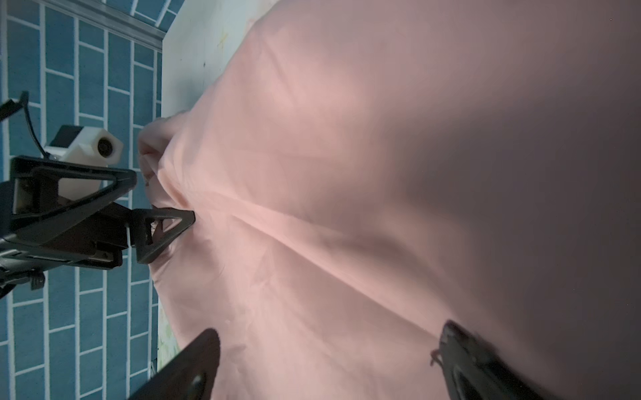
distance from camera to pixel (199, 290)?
23.9 cm.

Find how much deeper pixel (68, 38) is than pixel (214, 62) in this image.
13.4 cm.

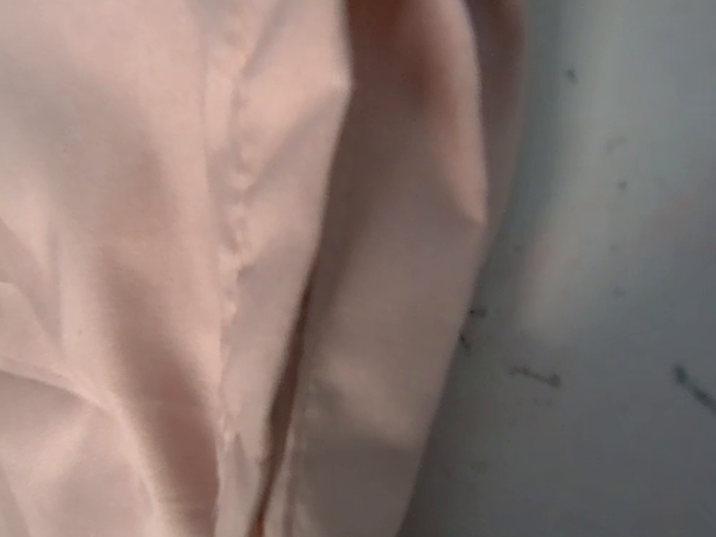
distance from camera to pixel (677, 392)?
6.7 cm.

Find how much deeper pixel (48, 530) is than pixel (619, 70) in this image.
4.5 cm.

